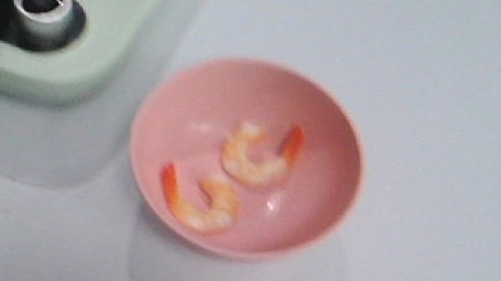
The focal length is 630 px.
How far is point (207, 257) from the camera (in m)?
0.388
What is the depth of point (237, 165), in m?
0.402
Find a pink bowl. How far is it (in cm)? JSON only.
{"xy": [339, 153], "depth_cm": 37.6}
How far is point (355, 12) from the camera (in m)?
0.493
